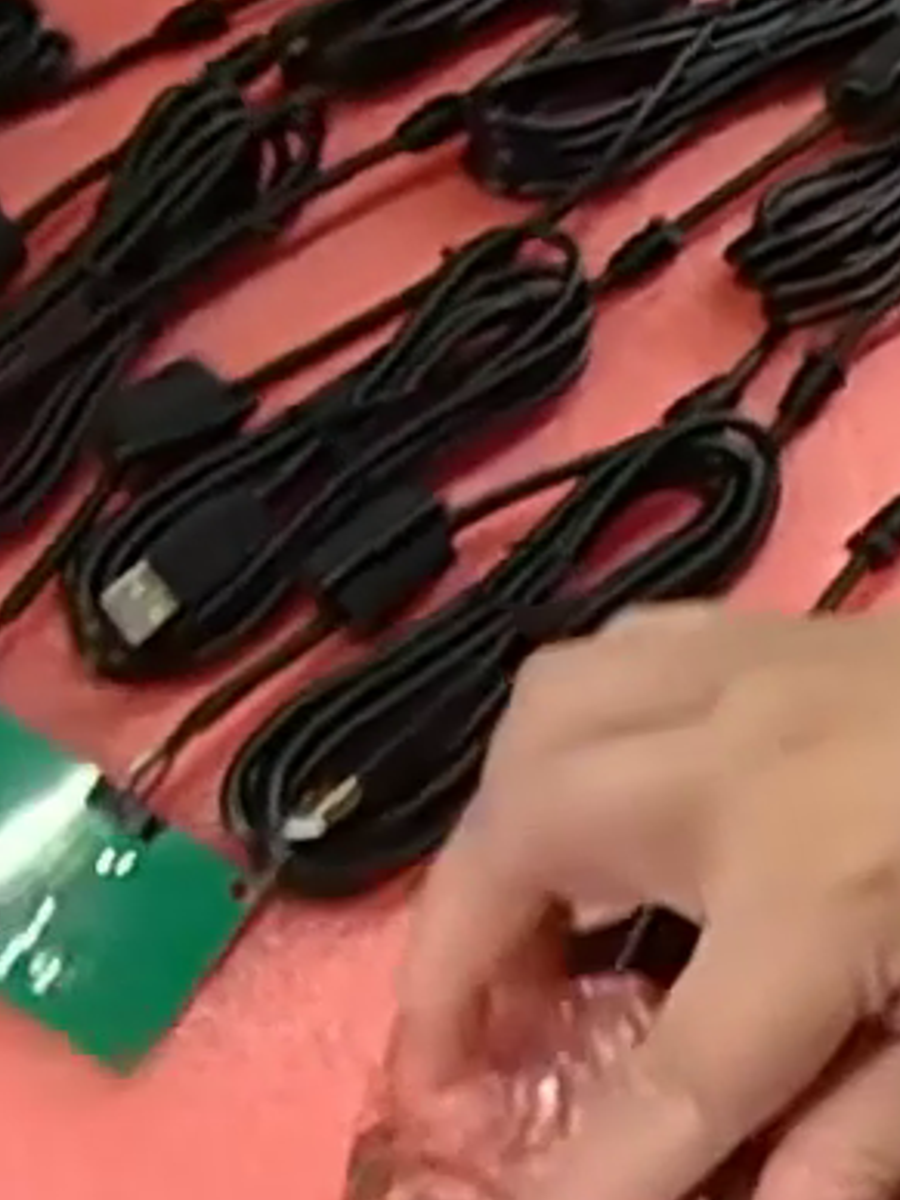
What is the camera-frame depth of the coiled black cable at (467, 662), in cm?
39.2
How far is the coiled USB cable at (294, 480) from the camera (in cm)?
42.0
